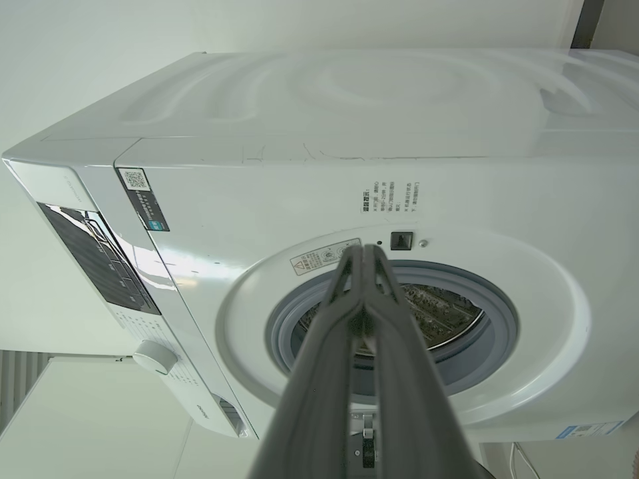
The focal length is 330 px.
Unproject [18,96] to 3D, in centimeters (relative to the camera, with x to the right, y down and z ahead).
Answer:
(-74.3, -35.3, 85.1)

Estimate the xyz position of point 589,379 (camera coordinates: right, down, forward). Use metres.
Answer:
(0.401, 0.211, 0.431)

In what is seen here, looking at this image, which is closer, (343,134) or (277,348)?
(343,134)

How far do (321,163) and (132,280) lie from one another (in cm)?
26.5

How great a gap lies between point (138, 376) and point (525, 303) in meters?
1.774

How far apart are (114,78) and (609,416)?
1258 mm

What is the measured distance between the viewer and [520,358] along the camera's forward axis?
17.38 inches

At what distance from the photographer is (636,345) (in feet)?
1.220

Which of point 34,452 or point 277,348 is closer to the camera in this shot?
point 277,348

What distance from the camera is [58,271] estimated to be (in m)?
1.257

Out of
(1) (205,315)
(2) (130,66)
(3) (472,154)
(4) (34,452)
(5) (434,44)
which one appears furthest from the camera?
(4) (34,452)

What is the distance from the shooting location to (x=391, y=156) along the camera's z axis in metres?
0.254

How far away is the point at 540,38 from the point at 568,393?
733mm

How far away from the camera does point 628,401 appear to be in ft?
1.552

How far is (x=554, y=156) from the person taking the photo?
23.7 cm

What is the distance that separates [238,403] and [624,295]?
0.578m

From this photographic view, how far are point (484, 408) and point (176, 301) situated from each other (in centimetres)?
52.3

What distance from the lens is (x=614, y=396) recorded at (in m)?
0.461

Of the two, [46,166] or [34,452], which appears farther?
[34,452]

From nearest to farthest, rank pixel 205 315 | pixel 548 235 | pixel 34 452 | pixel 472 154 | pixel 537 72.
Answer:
pixel 472 154 → pixel 548 235 → pixel 205 315 → pixel 537 72 → pixel 34 452

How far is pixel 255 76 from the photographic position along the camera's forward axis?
469 mm

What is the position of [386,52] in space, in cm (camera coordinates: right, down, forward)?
(13.8, -38.9, 65.3)

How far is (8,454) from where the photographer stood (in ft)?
4.660
